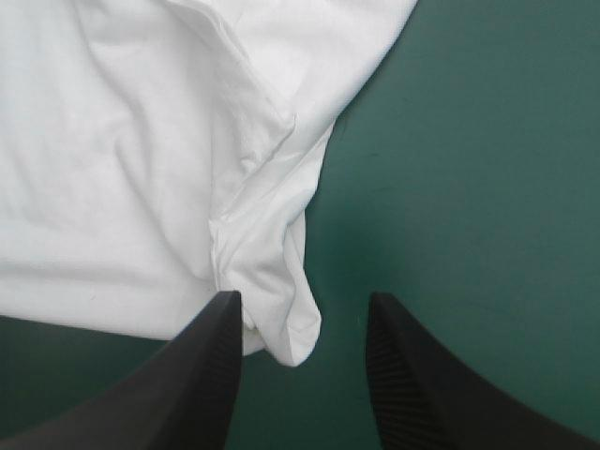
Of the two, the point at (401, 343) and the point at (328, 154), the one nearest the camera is the point at (401, 343).
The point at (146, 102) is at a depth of 29 centimeters.
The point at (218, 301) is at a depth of 11 centimeters.
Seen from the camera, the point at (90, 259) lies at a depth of 29 centimeters.
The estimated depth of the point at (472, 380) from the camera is 8 centimeters.
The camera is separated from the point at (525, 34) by 27 centimeters.
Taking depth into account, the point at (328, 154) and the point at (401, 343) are 20 centimeters apart.
